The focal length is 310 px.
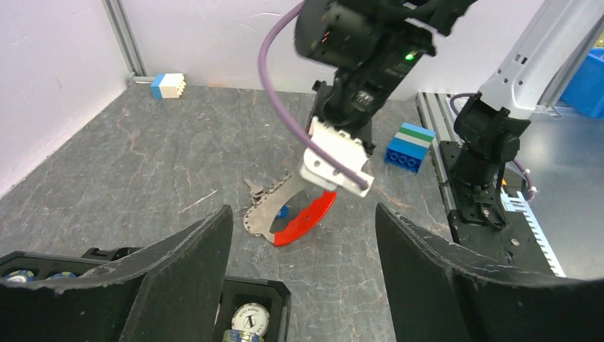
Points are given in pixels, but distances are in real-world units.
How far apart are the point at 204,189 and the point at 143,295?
460mm

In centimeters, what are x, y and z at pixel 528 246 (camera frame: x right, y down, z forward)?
(31.3, 10.6, 43.2)

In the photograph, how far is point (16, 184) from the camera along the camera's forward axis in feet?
1.666

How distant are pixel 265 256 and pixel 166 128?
0.376 meters

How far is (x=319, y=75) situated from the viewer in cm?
76.0

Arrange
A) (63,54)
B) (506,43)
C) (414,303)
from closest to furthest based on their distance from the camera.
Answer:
(414,303) < (63,54) < (506,43)

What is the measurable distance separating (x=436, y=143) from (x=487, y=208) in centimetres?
17.6

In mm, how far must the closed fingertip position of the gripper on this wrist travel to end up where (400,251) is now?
55

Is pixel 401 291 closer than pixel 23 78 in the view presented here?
Yes

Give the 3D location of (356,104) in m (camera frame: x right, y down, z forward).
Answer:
(0.050, -0.068, 0.310)

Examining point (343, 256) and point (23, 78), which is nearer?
point (343, 256)

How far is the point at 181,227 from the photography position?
1.477 feet

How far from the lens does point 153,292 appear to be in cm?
7.2

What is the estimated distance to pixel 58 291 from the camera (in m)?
0.045

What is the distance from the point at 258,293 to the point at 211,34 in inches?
25.01

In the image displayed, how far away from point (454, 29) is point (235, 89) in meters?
0.515

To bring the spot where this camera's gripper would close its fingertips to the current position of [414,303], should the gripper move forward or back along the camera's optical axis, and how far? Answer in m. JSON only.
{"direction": "back", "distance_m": 0.054}

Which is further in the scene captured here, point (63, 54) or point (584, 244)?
point (63, 54)

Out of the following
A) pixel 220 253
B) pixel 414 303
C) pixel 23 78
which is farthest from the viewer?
pixel 23 78

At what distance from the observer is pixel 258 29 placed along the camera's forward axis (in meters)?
0.707

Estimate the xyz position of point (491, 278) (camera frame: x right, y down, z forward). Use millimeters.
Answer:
(38, 22, 63)

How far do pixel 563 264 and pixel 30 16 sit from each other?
925 mm

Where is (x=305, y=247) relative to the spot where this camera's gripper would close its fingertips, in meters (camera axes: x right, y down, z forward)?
(0.001, 0.087, 0.280)

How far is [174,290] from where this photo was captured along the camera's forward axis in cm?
8.3

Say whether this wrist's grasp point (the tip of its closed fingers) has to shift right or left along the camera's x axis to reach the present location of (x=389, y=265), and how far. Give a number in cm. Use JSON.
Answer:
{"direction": "right", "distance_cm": 3.5}

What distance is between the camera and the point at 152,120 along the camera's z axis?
0.654 meters

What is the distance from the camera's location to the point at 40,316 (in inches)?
1.81
